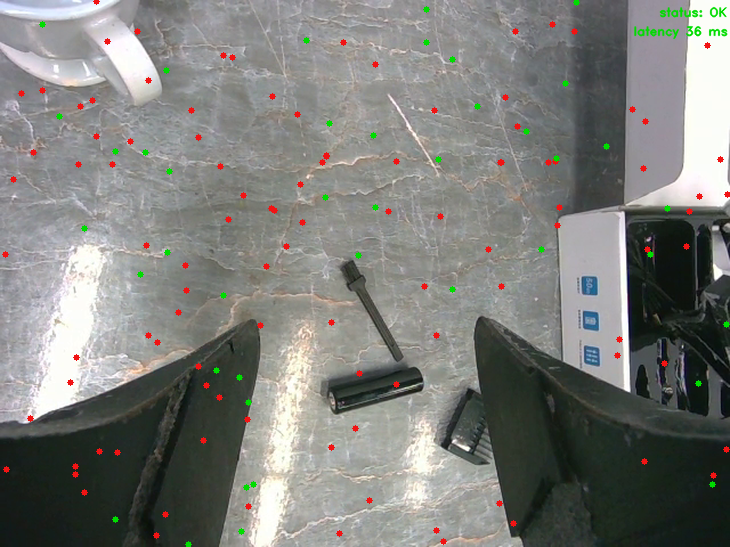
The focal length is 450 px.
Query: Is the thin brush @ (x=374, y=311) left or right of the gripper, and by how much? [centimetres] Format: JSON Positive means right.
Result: {"right_cm": 0.4}
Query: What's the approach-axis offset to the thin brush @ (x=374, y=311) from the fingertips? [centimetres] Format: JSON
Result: {"value_cm": 9.8}
